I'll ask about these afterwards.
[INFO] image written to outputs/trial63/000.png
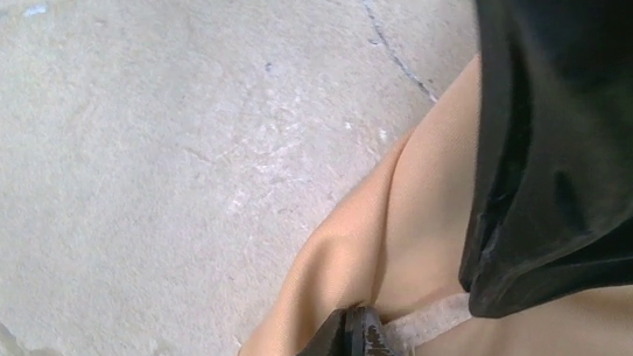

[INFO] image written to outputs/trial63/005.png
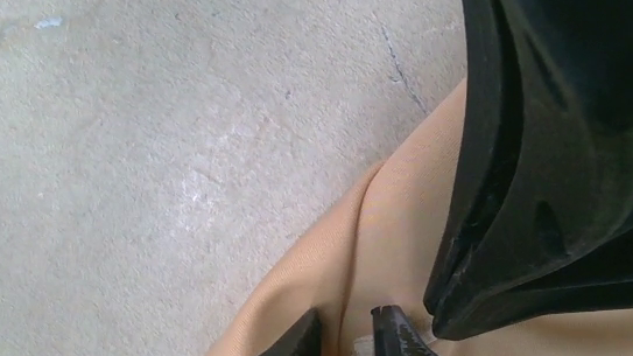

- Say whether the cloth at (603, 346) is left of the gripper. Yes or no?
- no
